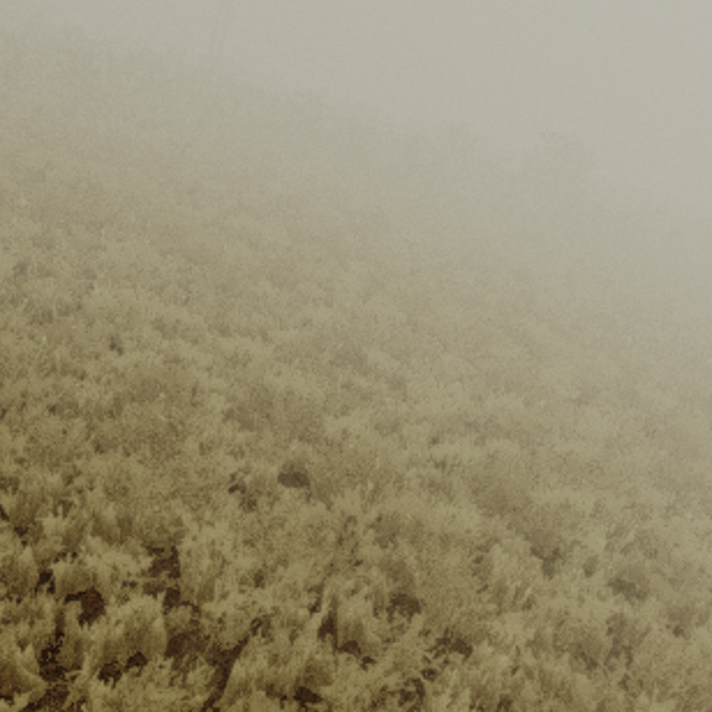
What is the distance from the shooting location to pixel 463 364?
10454 mm

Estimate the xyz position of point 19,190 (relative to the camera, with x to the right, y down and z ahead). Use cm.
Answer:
(-551, -279, 1247)

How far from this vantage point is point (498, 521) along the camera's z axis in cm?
707

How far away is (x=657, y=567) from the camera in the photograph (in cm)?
716

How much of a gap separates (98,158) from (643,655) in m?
14.5

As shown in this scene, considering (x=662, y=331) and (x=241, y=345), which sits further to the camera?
(x=662, y=331)

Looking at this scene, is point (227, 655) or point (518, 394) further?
point (518, 394)

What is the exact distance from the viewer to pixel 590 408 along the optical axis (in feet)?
34.1

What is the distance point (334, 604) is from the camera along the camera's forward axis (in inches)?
227

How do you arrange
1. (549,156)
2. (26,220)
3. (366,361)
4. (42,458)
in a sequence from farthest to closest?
(549,156), (26,220), (366,361), (42,458)

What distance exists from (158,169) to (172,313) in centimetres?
845

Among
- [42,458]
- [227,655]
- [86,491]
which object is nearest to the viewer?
[227,655]

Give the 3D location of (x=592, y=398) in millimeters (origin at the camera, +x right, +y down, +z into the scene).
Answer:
(3744, 630, 11465)

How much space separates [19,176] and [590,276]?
543 inches

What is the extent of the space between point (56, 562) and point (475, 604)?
3.00 meters

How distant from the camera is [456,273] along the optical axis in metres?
15.0

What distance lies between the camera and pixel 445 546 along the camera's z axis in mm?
6335

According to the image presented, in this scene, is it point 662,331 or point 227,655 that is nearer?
point 227,655

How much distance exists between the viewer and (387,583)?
5973 mm

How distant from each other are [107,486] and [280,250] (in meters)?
8.23

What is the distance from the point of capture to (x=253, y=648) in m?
5.00

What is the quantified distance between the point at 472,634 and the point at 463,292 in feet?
29.8

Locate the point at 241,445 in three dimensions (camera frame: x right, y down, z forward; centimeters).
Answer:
(-104, 80, 720)
